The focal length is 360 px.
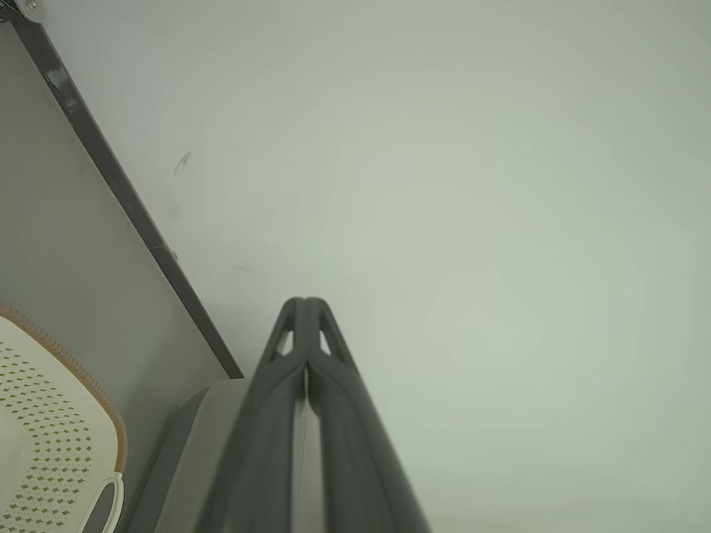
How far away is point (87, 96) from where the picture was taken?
57.2 centimetres

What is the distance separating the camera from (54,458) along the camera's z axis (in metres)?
0.39

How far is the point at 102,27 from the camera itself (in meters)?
0.54

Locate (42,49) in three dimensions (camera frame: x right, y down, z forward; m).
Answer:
(-0.525, -0.370, 0.545)

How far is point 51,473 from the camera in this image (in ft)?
1.29

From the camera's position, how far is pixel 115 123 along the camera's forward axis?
57.2 centimetres

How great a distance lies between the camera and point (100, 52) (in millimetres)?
561

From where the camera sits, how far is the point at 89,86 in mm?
571

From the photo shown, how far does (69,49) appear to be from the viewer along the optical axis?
55.9 centimetres

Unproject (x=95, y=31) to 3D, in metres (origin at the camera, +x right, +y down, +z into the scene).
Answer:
(-0.425, -0.390, 0.546)

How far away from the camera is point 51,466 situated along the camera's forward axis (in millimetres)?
394
